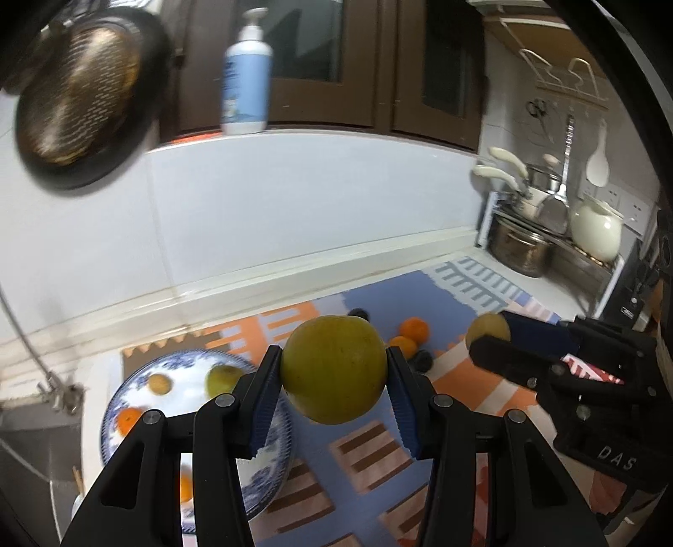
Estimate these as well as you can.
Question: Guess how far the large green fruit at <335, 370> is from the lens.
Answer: 9.6 cm

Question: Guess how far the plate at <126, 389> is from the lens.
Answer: 21.3 cm

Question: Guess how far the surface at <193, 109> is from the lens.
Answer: 25.5 cm

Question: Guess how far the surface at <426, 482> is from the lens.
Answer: 17.6 cm

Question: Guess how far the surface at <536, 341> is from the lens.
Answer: 11.6 cm

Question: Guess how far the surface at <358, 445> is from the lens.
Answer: 21.2 cm

